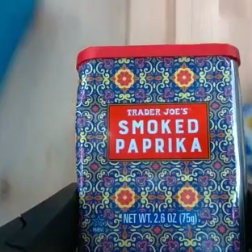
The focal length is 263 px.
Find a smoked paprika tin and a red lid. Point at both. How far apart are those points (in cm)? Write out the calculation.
Smoked paprika tin: pixel (158, 145), depth ≈ 9.1 cm
Red lid: pixel (158, 53), depth ≈ 9.4 cm
Offset across the image ≈ 3.3 cm
Depth offset = 9.4 - 9.1 = 0.3 cm
Straight-line distance = sqrt(offset across the image^2 + depth offset^2) = sqrt(3.3^2 + 0.3^2) = 3.3 cm
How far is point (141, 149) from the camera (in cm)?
9.1
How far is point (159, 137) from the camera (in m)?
0.09
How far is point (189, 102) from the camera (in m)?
0.09
